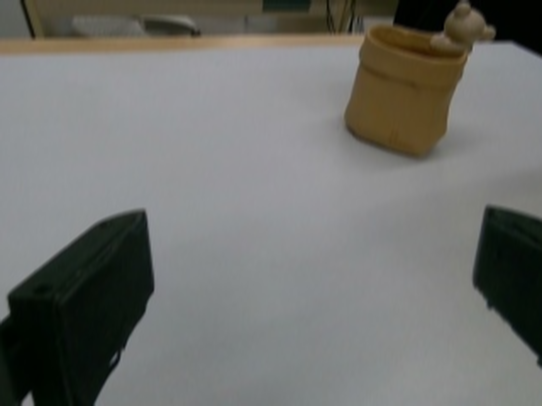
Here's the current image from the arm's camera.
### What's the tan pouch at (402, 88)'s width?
About 7.2 centimetres.

